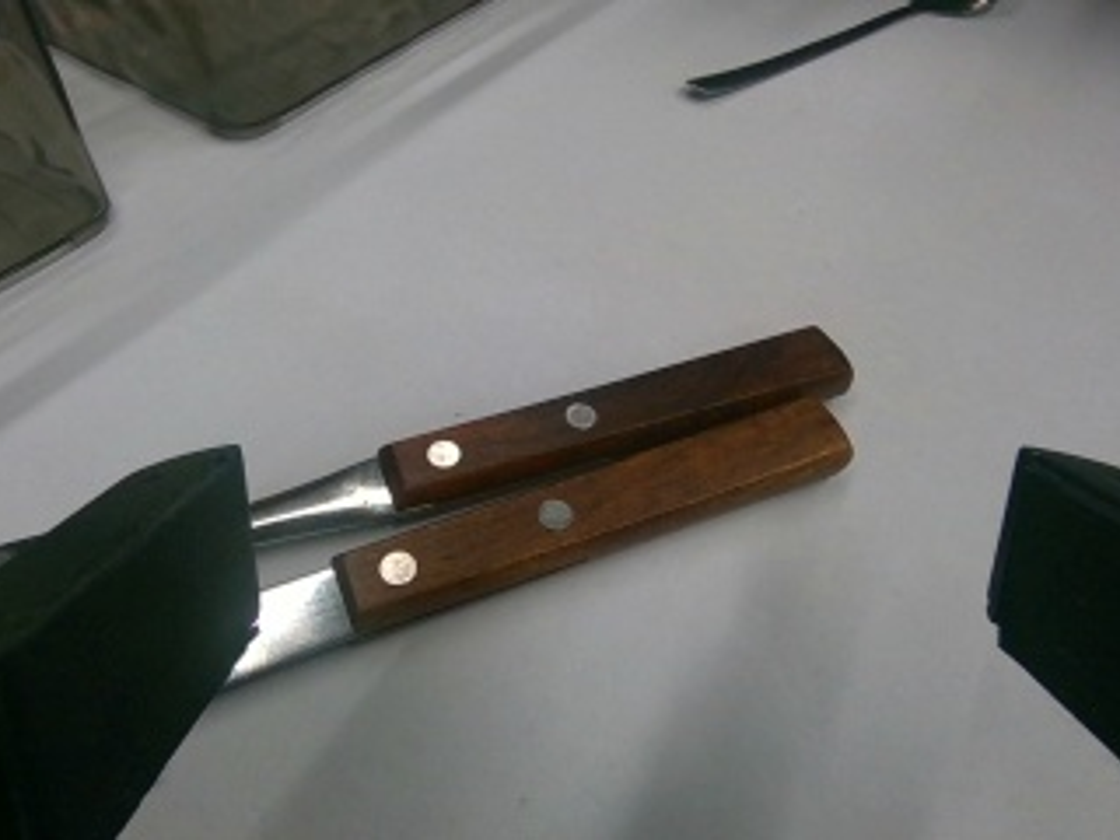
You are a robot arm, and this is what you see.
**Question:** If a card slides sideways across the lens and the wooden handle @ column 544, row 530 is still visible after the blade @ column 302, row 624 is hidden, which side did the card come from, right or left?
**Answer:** Left.

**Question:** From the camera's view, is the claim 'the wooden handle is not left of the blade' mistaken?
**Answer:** No.

